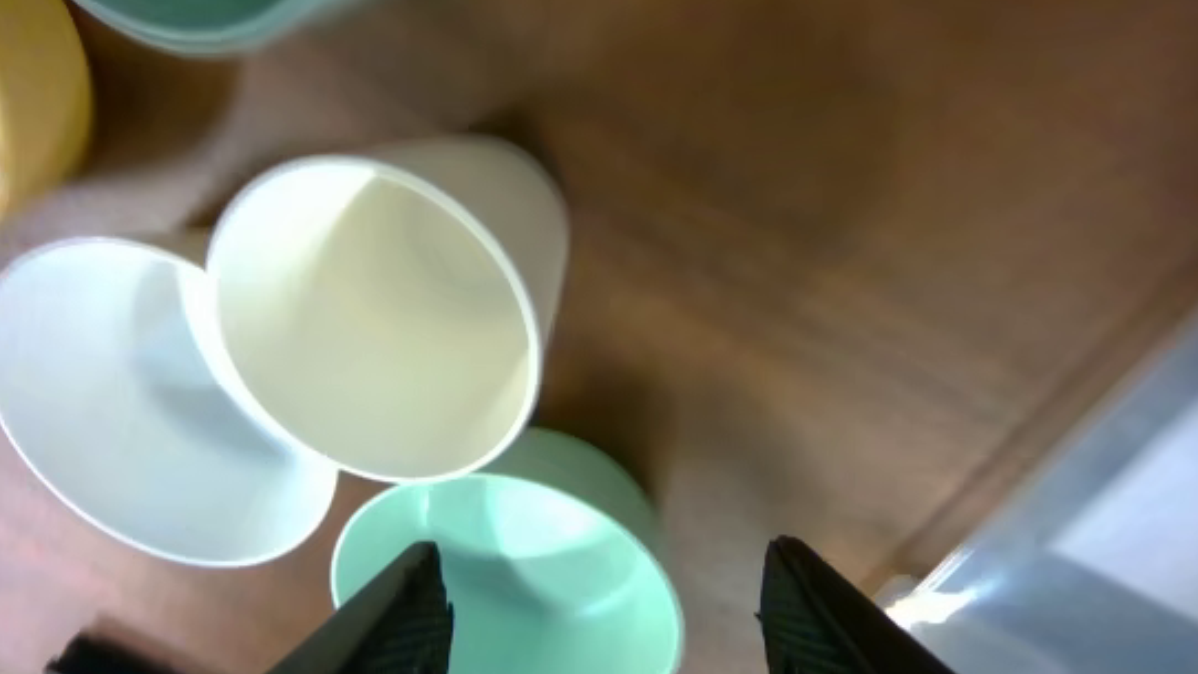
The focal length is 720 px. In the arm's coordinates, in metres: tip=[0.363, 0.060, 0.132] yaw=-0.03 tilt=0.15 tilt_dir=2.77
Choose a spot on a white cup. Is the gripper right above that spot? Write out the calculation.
White cup: at (385, 257)
Where the gripper would land: (675, 255)
Gap right in the image ≈ -0.088 m
Gap up in the image ≈ 0.000 m
Image right, in the arm's axes = (cos(yaw), sin(yaw)) = (cos(-0.03), sin(-0.03)) = (1.000, -0.030)
Image up, in the arm's axes = (-sin(yaw), cos(yaw)) = (0.030, 1.000)
Move = gap right · image right + gap up · image up = -0.088 · (1.000, -0.030) + 0.000 · (0.030, 1.000) = (-0.088, 0.003) m
Goal = tip + move = (0.363, 0.060) + (-0.088, 0.003) = (0.275, 0.063) m
Distance to move = √((-0.088)² + 0.003²) = 0.088 m
Lined up (within 0.02 m)? 0.088 ≥ 0.02, so no
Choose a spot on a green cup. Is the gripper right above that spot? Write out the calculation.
Green cup: at (569, 619)
Where the gripper would land: (675, 255)
Gap right in the image ≈ -0.036 m
Gap up in the image ≈ -0.158 m
Image right, in the arm's axes = (cos(yaw), sin(yaw)) = (cos(-0.03), sin(-0.03)) = (1.000, -0.030)
Image up, in the arm's axes = (-sin(yaw), cos(yaw)) = (0.030, 1.000)
Move = gap right · image right + gap up · image up = -0.036 · (1.000, -0.030) + (-0.158) · (0.030, 1.000) = (-0.041, -0.157) m
Goal = tip + move = (0.363, 0.060) + (-0.041, -0.157) = (0.322, -0.097) m
Distance to move = √((-0.041)² + (-0.157)²) = 0.162 m
Lined up (within 0.02 m)? 0.162 ≥ 0.02, so no
